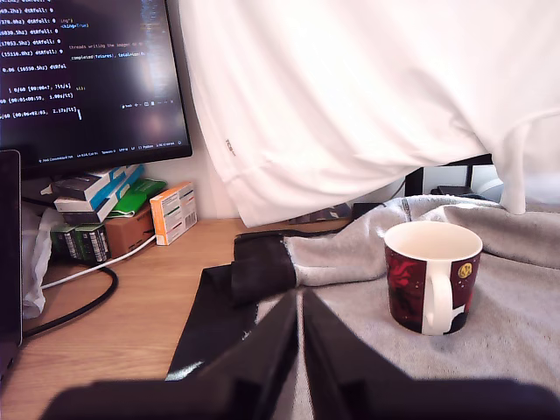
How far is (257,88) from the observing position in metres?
0.509

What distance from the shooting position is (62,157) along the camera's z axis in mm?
545

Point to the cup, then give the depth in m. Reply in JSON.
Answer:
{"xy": [431, 276], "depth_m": 0.326}

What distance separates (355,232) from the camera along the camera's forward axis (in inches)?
19.50

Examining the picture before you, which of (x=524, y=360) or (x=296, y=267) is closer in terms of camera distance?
(x=524, y=360)

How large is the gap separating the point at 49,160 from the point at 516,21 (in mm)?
587

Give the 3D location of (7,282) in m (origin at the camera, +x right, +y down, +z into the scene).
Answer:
(-0.263, 0.071, 0.380)

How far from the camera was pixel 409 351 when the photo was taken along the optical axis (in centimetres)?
33.7

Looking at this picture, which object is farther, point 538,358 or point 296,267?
point 296,267

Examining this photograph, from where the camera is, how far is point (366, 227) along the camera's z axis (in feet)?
1.618

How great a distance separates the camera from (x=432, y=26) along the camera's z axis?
1.394 ft

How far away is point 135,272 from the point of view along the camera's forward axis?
0.535 metres

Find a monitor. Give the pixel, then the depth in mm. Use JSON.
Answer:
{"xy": [87, 78], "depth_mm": 532}

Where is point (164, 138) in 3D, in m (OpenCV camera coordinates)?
(-0.175, -0.104, 0.590)

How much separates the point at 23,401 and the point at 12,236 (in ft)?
0.498

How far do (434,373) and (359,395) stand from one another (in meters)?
0.292

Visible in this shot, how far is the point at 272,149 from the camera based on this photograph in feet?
1.707

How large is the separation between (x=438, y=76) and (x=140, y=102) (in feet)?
1.293

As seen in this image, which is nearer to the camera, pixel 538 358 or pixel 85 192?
pixel 538 358
